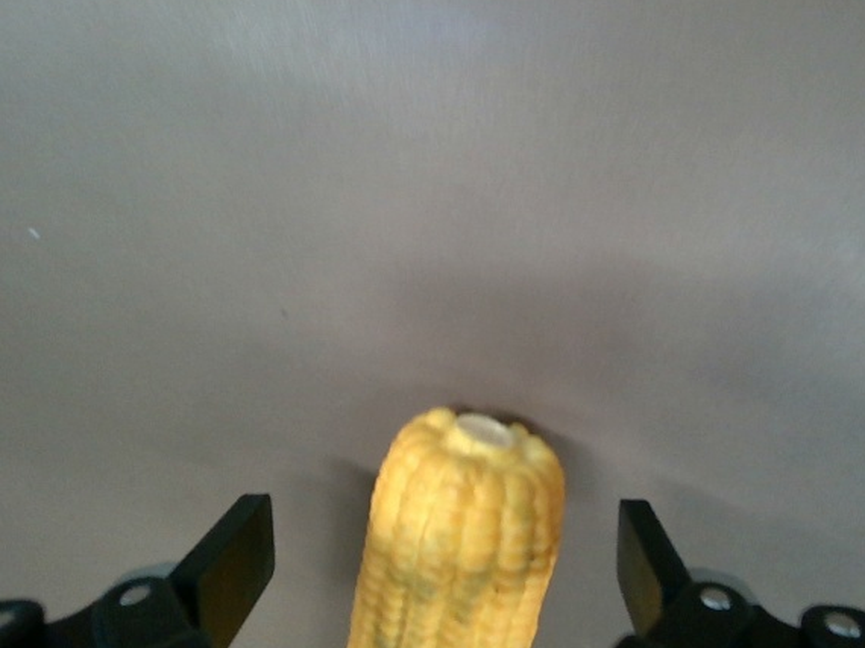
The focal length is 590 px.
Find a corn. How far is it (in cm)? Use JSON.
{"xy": [466, 501], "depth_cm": 13.9}
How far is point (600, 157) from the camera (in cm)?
15.4
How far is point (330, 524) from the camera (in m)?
0.18
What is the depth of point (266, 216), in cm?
16.5
